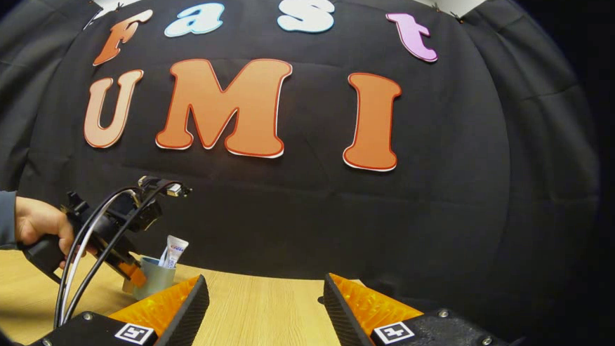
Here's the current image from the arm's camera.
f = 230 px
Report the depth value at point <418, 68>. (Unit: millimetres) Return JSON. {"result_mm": 580}
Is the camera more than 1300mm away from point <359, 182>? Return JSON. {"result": false}
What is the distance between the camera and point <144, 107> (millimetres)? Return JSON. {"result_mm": 517}
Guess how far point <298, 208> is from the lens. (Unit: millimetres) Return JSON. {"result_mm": 570}
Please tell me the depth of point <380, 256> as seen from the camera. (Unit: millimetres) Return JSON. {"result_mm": 600}
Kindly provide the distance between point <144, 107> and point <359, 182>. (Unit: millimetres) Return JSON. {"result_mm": 671}
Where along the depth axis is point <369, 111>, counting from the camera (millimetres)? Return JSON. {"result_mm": 565}
